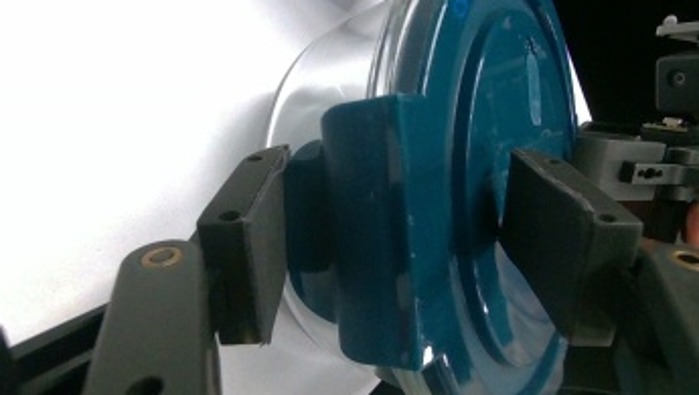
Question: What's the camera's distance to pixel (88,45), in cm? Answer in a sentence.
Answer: From where the picture was taken, pixel (88,45) is about 12.3 cm away.

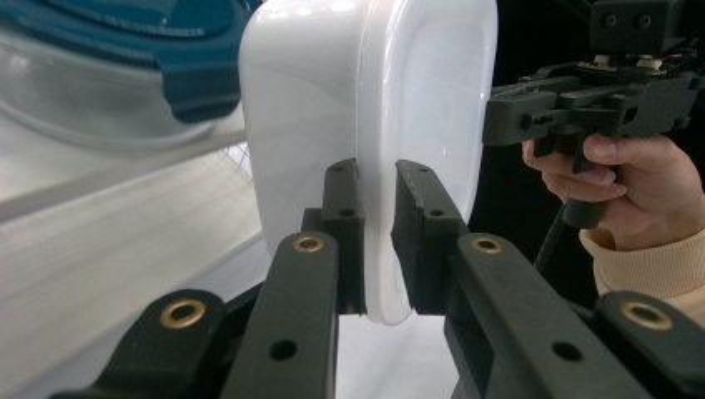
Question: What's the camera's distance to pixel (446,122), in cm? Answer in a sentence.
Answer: From where the picture was taken, pixel (446,122) is about 18.4 cm away.

